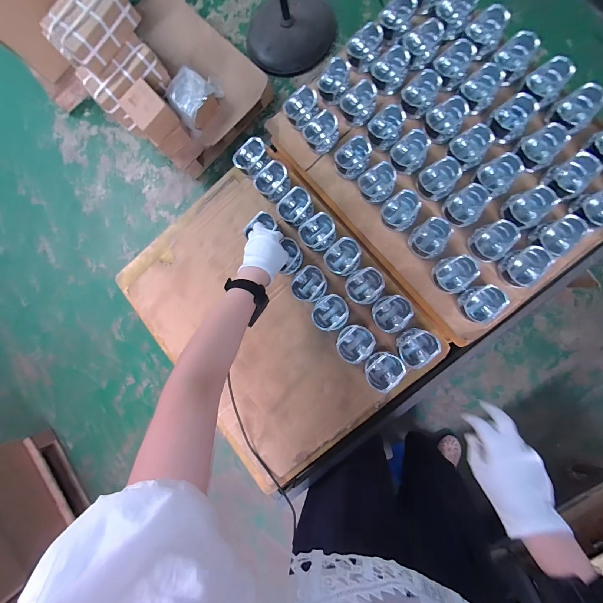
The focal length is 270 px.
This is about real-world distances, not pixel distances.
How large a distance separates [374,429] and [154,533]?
0.54 meters

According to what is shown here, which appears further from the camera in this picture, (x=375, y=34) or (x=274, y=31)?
(x=274, y=31)

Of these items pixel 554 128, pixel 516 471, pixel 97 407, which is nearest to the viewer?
pixel 516 471

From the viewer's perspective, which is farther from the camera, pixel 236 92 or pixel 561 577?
pixel 236 92

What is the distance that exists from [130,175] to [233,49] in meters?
0.81

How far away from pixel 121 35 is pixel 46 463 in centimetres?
196.2

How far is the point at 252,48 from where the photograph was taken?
138.7 cm

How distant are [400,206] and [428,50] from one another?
1.067 feet

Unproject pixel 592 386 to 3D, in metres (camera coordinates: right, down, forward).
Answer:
(1.189, 0.348, 1.118)

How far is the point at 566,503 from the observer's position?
3.107 ft

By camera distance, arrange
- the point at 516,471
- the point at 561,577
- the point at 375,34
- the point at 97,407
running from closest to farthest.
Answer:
1. the point at 561,577
2. the point at 516,471
3. the point at 375,34
4. the point at 97,407

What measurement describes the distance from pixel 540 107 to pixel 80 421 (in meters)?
2.06

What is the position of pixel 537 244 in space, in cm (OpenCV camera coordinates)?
(44.6, -10.9, 51.9)

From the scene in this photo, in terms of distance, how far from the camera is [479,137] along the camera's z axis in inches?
21.51

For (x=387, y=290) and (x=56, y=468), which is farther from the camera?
(x=56, y=468)

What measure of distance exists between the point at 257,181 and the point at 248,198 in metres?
0.05

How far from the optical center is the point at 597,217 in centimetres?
50.1

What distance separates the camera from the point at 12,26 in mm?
1177

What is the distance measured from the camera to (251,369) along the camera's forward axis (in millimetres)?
622

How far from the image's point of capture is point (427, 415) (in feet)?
4.00

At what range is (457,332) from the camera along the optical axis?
55.6 cm

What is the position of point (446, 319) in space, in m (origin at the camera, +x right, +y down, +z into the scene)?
(0.300, 0.038, 0.568)

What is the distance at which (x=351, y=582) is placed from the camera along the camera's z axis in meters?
0.25
